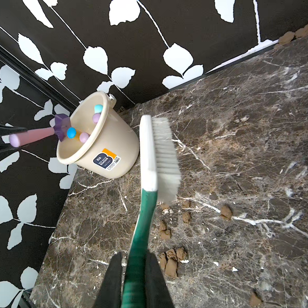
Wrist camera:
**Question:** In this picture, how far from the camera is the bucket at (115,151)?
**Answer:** 47.0cm

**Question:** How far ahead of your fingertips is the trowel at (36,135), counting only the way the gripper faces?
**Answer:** 27.6cm

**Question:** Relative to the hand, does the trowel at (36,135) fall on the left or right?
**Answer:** Left

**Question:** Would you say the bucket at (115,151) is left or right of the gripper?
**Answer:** Left

